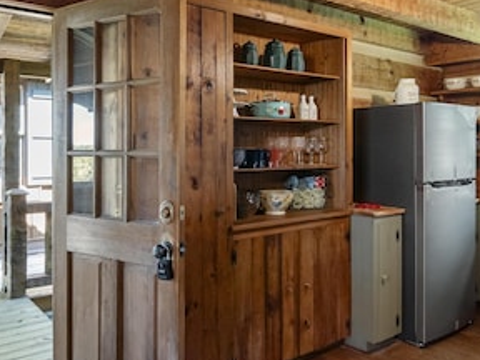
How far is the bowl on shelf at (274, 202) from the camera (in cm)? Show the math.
Edge pixels: (260, 199), (292, 199)
True span ≈ 21.0 cm
Span in the image = 292 − 260 = 32 px
Focal length ≈ 480 px
Depth = focal length × true span / span in the image = 480 × 21.0 / 32 = 315.0 cm
